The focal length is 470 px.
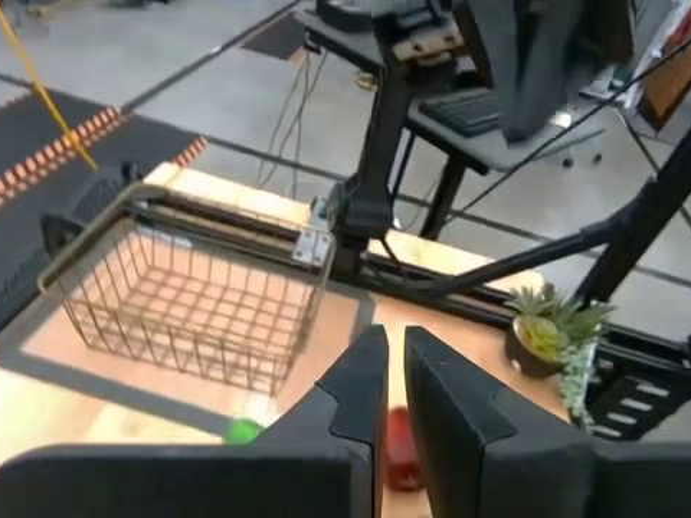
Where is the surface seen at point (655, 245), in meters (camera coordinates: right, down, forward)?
(1.895, -0.083, 2.796)

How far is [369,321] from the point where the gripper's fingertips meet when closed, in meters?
0.587

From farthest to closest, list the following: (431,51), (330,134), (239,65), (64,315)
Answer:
(239,65)
(330,134)
(64,315)
(431,51)

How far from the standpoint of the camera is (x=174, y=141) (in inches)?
99.63

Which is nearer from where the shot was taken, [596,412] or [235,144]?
[596,412]

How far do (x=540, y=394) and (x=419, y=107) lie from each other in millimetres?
772

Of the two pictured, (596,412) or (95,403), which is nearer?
(95,403)

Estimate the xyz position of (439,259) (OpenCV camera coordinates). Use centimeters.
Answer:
(16.9, 0.2, 83.3)

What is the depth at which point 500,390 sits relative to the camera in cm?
7.0

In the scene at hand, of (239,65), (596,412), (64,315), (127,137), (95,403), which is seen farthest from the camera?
(239,65)

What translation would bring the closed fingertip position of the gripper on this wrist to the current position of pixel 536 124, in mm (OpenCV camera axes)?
(67, -76, 83)

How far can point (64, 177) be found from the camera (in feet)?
6.904

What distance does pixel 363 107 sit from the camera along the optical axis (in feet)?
11.106

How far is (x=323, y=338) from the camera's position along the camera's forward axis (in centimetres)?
64.8

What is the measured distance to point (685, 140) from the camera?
532 millimetres

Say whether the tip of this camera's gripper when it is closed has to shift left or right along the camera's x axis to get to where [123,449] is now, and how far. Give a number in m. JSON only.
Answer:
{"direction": "left", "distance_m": 0.029}

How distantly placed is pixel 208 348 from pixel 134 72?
302.0 centimetres

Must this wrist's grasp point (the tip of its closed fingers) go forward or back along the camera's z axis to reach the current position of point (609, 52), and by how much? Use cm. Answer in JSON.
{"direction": "forward", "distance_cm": 10.1}

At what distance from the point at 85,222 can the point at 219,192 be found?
9.05 inches

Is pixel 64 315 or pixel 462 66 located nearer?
pixel 462 66

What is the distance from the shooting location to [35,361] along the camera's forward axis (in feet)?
1.754

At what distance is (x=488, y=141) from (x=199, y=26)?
358.6cm

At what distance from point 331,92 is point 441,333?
3.078 meters

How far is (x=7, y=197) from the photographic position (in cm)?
193.3

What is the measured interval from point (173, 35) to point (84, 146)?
5.766 ft

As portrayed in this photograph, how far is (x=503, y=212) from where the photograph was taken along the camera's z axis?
2.727m

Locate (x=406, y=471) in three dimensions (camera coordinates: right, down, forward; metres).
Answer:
(0.063, 0.218, 0.474)
